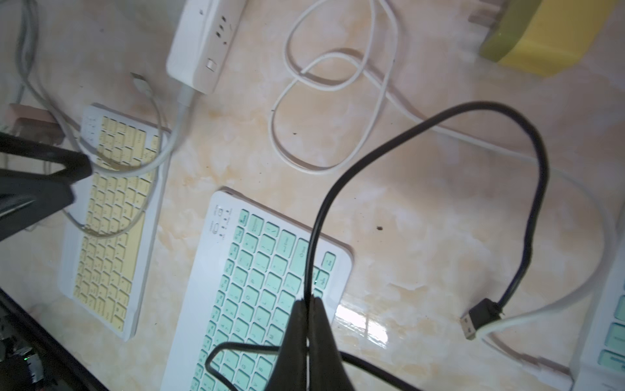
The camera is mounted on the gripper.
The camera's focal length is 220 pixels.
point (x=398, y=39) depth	17.4 cm
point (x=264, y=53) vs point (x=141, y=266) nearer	point (x=264, y=53)
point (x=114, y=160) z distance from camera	27.1 cm
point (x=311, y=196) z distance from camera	19.9 cm
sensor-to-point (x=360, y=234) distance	18.6 cm
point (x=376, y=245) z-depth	18.2 cm
